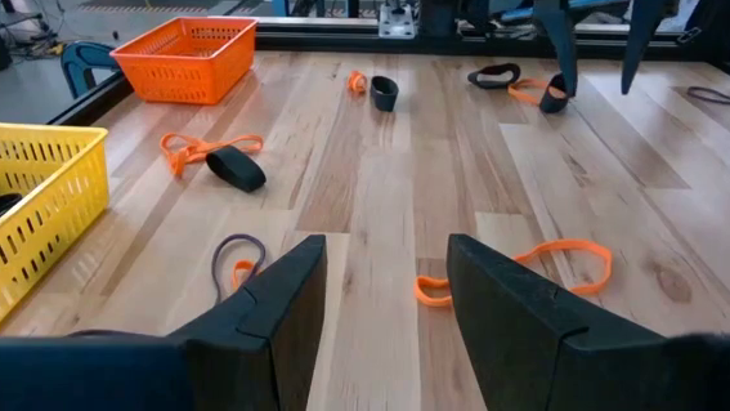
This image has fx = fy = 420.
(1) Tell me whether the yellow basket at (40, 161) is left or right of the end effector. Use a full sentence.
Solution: With the gripper as reference, the yellow basket at (40, 161) sits to the left.
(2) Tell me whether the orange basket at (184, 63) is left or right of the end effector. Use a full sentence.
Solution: With the gripper as reference, the orange basket at (184, 63) sits to the left.
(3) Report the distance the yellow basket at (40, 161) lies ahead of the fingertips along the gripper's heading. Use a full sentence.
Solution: Depth-wise, along the approach, the yellow basket at (40, 161) lies in front of the fingers by 191 mm.
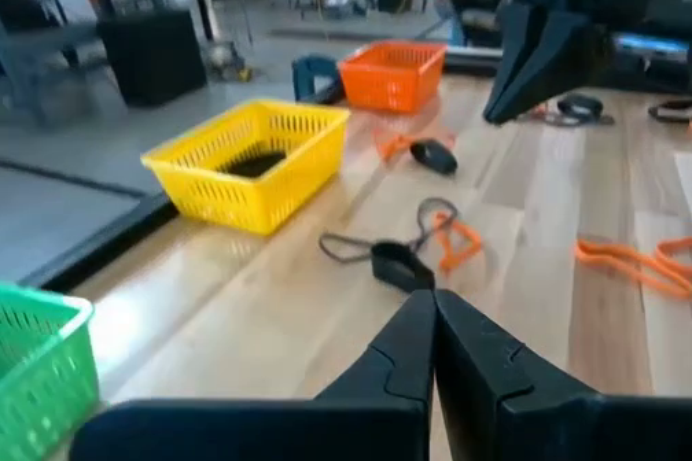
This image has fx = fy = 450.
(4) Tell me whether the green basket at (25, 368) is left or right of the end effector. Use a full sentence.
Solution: With the gripper as reference, the green basket at (25, 368) sits to the left.
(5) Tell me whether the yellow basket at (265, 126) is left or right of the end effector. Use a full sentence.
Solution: With the gripper as reference, the yellow basket at (265, 126) sits to the left.
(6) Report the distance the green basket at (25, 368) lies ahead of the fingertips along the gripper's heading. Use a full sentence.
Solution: Depth-wise, along the approach, the green basket at (25, 368) lies in front of the fingers by 55 mm.
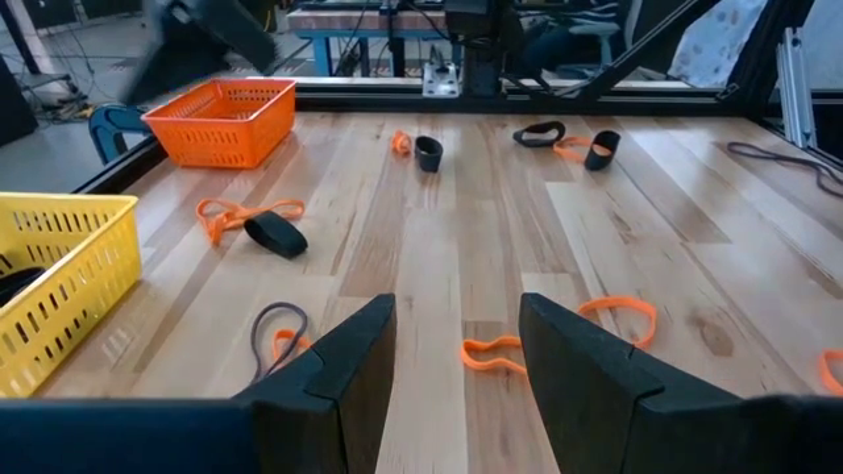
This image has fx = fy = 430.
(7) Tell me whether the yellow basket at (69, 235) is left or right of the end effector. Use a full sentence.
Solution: With the gripper as reference, the yellow basket at (69, 235) sits to the left.
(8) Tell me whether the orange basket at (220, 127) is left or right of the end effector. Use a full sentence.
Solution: With the gripper as reference, the orange basket at (220, 127) sits to the left.
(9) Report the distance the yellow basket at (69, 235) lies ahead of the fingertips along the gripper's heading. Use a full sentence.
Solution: Depth-wise, along the approach, the yellow basket at (69, 235) lies in front of the fingers by 178 mm.
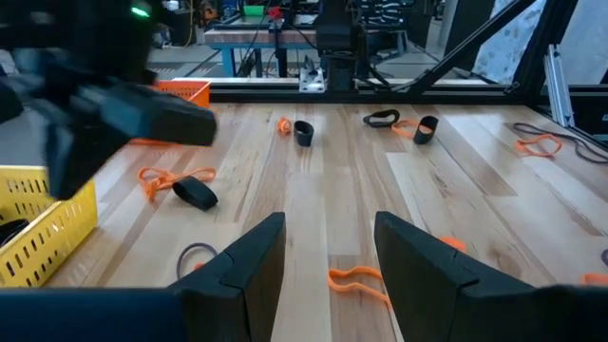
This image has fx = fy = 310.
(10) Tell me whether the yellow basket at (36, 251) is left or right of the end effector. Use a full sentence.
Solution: With the gripper as reference, the yellow basket sits to the left.
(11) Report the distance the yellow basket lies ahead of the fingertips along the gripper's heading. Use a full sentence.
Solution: Depth-wise, along the approach, the yellow basket lies in front of the fingers by 97 mm.
